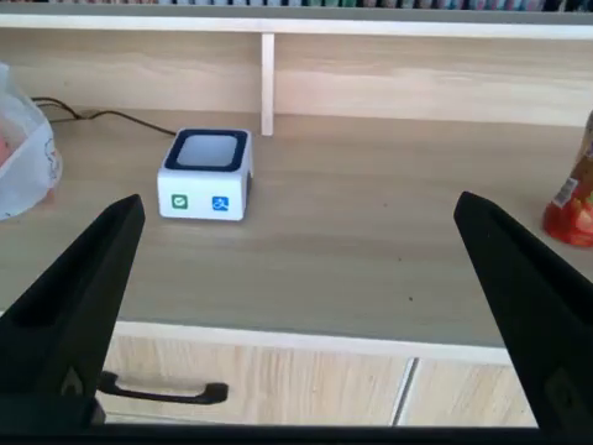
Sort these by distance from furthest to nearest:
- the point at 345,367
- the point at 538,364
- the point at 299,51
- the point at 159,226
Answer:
the point at 299,51, the point at 159,226, the point at 345,367, the point at 538,364

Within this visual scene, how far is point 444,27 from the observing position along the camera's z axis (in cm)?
54.9

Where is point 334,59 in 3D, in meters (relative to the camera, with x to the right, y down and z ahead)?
(0.059, -0.261, 0.654)

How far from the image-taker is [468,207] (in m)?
0.120

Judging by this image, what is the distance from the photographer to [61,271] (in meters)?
0.083

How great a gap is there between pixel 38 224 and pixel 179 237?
0.539 feet

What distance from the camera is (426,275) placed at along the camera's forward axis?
384 mm

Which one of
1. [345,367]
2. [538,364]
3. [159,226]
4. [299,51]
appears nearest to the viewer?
[538,364]

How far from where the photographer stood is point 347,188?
20.06 inches

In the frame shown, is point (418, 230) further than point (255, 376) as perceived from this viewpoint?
Yes

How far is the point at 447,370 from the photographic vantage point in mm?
326

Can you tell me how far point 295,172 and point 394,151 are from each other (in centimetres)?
15.7

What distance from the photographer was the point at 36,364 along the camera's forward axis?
64 millimetres

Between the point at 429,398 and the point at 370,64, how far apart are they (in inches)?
19.92

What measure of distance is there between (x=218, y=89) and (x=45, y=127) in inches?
11.51

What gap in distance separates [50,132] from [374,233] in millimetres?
428

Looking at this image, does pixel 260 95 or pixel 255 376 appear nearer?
pixel 255 376

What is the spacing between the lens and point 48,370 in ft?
0.215

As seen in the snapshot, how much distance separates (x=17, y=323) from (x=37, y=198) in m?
0.454

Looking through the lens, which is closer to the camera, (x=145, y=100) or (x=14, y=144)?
(x=14, y=144)

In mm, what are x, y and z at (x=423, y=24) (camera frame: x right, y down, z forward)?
(168, -264, 548)

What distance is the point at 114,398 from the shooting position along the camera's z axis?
390mm

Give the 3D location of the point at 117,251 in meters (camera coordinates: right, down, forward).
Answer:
(-0.044, 0.007, 0.098)
